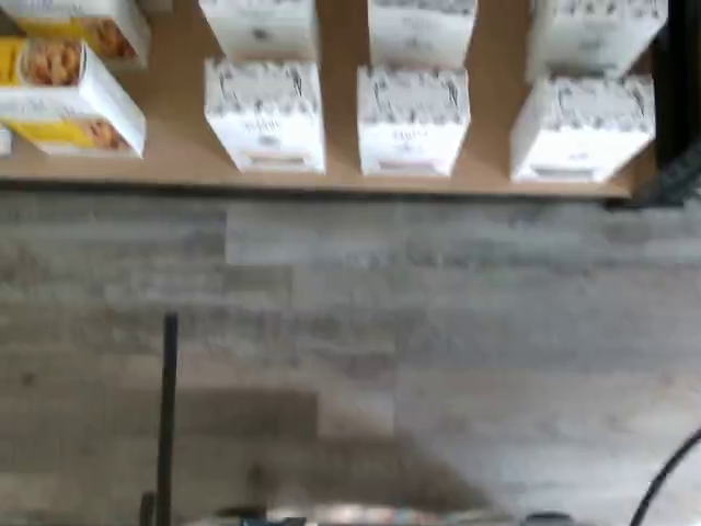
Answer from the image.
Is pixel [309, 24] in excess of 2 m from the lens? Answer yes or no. No.
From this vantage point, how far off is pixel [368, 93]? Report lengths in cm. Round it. About 72 cm from the camera.
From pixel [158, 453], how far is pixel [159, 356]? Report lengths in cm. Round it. About 13 cm.
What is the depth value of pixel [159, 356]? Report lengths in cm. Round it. Roughly 93 cm.
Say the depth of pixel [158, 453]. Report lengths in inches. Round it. Roughly 36 in.
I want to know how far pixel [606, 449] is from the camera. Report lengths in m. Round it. Pixel [606, 449] sits about 0.89 m away.
